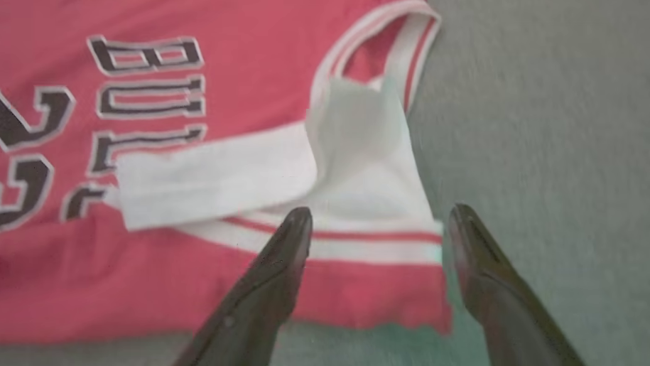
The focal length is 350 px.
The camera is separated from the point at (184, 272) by 16 cm.
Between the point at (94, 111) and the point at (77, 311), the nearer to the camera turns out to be the point at (77, 311).
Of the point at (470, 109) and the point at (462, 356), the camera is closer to the point at (462, 356).
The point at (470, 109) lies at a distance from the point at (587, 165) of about 7 cm.
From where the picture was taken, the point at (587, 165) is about 17 cm away.
